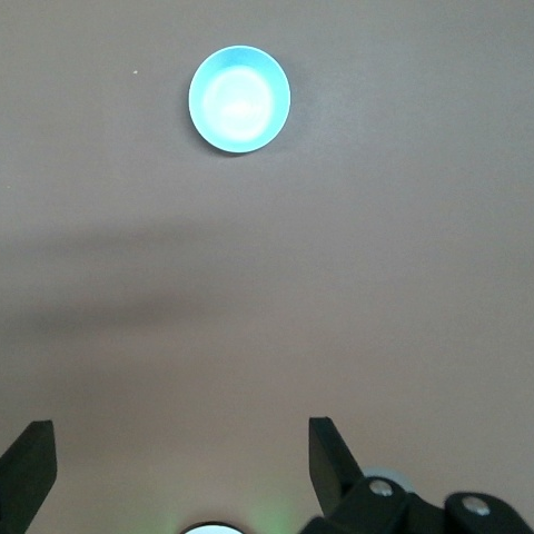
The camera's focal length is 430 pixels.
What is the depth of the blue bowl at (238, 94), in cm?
51.2
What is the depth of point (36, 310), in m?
0.614
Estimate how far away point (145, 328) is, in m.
0.616
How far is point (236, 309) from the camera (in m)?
0.607
